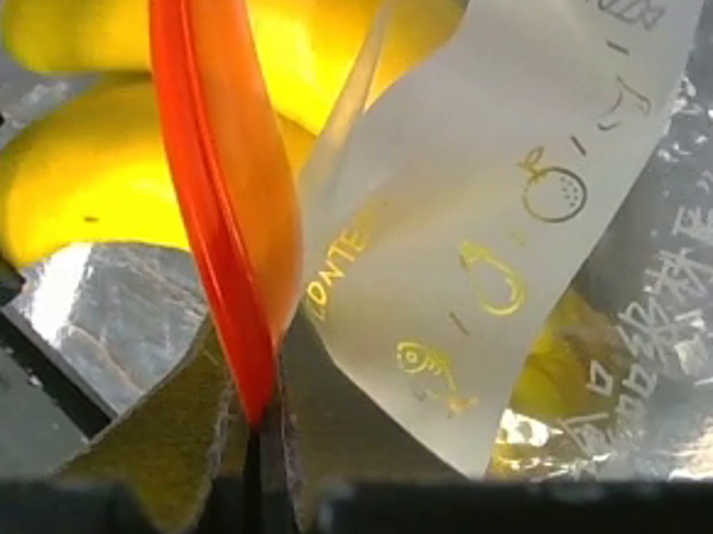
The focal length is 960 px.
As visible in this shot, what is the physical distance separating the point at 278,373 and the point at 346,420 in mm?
16

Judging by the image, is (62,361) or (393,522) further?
(62,361)

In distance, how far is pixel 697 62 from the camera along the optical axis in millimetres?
207

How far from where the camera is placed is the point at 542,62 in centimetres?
21.2

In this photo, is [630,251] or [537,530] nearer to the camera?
[537,530]

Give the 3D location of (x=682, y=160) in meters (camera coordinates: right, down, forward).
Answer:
(0.071, -0.024, 0.215)

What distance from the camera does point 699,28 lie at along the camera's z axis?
0.670 feet

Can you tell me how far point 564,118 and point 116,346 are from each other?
0.611 feet

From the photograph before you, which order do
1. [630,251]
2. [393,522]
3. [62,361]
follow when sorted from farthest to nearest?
[62,361], [630,251], [393,522]

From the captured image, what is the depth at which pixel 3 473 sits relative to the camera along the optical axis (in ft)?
1.270

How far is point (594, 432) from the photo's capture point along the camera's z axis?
0.240 metres

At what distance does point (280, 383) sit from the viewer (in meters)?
0.104

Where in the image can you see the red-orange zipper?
(204,47)

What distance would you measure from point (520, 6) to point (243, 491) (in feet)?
0.528

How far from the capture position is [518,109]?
209 millimetres

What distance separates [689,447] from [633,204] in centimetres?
6.0

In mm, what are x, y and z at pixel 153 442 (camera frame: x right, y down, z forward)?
(-18, 16, 87)

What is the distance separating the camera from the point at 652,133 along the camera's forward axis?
213 mm
